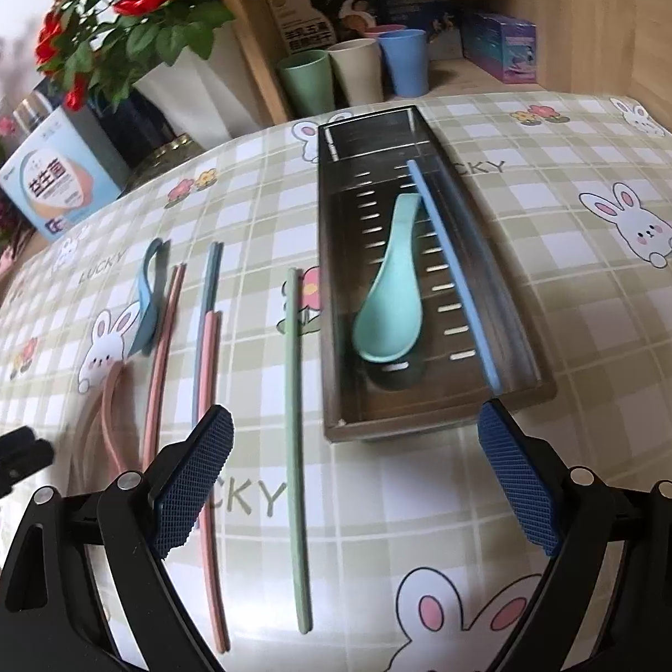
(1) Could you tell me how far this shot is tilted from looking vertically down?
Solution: Approximately 34°.
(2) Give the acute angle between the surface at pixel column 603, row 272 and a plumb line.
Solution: Approximately 90°.
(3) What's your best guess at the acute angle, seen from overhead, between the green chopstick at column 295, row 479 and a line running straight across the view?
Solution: Approximately 87°.
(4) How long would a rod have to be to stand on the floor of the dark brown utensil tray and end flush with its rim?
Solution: Approximately 40 millimeters.
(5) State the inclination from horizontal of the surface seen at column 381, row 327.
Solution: Approximately 8°.
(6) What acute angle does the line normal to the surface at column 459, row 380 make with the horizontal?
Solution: Approximately 88°.
